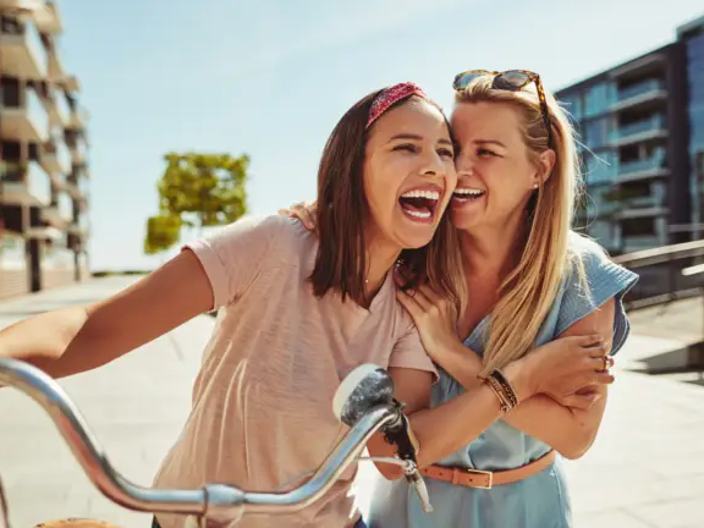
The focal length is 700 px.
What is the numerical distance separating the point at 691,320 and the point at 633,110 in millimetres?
48347

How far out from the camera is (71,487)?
14.7 feet

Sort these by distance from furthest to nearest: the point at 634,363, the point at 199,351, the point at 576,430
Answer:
1. the point at 199,351
2. the point at 634,363
3. the point at 576,430

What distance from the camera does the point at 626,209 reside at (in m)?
56.1

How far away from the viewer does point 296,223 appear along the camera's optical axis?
1633 millimetres

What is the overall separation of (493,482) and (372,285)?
62 cm

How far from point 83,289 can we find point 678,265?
32909mm

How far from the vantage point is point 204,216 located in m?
37.8

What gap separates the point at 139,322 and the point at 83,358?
13 centimetres

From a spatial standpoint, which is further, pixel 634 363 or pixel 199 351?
pixel 199 351

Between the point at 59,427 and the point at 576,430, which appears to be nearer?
the point at 59,427

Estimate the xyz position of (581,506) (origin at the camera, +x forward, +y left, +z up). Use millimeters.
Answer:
(4376, -1425, -1509)

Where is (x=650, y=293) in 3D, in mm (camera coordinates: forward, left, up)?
(24928, -10565, -1059)

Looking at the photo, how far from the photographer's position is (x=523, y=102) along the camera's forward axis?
1.96 m

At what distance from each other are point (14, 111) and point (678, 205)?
44188 millimetres

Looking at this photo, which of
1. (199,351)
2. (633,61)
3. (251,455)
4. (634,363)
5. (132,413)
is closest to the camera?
(251,455)

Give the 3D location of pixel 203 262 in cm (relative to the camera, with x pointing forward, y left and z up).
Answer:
(143, 30, 0)

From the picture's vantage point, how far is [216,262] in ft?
4.72

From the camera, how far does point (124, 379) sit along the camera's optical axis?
28.6 feet

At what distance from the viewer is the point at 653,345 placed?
1073 cm

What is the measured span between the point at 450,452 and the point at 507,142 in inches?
33.3

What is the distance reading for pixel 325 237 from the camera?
63.7 inches

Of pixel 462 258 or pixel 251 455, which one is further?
pixel 462 258
